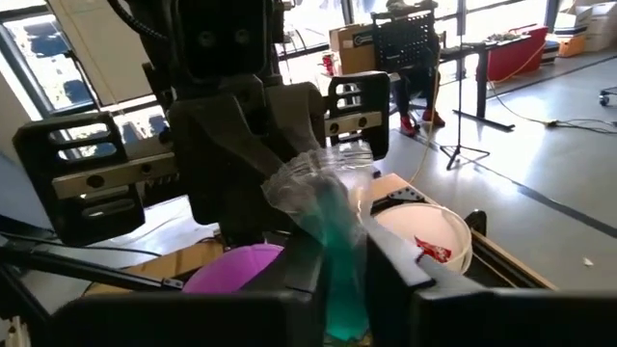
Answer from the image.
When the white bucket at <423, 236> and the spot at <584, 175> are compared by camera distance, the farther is the spot at <584, 175>.
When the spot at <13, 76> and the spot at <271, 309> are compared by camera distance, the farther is the spot at <13, 76>.
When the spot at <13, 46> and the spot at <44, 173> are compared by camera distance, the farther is the spot at <13, 46>.
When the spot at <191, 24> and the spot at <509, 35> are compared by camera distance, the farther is the spot at <509, 35>.
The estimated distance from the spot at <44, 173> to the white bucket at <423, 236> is 1.6 ft.
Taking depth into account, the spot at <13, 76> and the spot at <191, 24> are 11.8 ft apart.
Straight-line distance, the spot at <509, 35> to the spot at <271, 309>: 10.6 ft.
